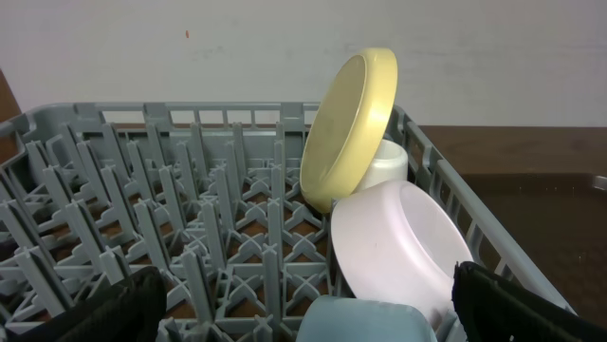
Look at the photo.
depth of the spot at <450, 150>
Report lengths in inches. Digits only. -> 21.1
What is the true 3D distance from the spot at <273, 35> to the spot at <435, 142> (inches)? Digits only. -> 13.7
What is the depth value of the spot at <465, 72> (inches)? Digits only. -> 22.7
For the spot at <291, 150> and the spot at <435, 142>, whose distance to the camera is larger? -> spot at <435, 142>
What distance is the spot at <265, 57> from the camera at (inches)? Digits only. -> 22.0
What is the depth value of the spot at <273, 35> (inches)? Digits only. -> 21.3
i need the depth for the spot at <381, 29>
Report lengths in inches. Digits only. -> 21.2
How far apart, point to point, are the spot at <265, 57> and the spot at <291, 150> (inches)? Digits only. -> 8.1
